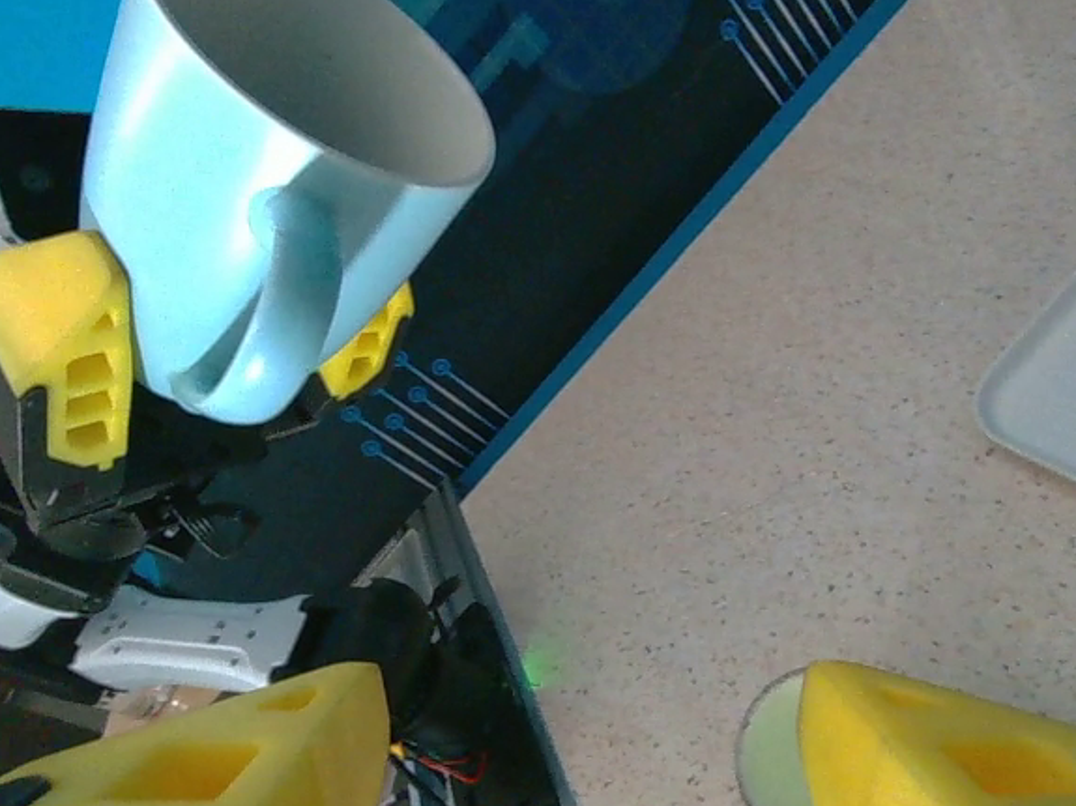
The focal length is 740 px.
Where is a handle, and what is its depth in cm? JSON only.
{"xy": [251, 373], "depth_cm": 13.6}
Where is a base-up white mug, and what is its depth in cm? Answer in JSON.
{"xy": [289, 143], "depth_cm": 13.8}
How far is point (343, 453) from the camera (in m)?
0.73
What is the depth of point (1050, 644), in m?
0.30
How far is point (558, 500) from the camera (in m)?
0.61
